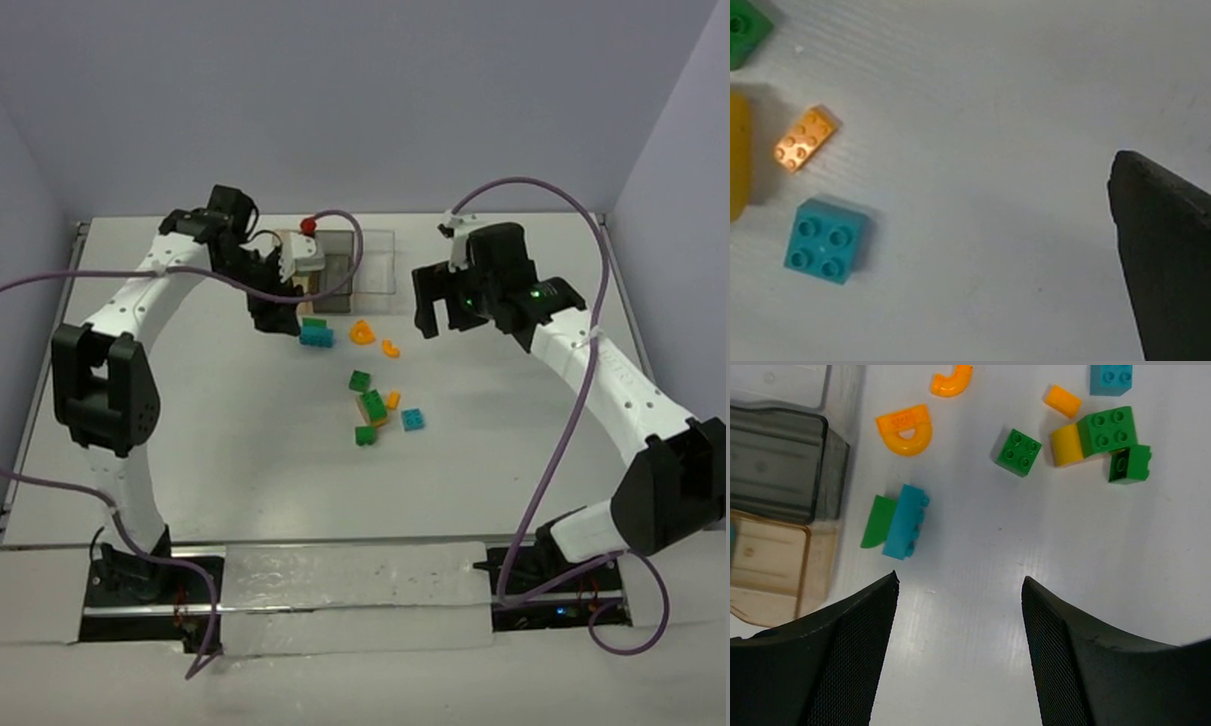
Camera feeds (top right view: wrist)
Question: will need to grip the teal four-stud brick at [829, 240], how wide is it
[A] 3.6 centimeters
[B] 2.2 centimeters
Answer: [A]

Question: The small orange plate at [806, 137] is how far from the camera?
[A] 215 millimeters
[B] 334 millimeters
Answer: [B]

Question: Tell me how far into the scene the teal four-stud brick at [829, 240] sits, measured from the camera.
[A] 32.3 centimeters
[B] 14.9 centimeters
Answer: [A]

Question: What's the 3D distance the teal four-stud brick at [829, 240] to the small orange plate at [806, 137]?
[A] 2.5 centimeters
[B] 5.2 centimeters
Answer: [B]

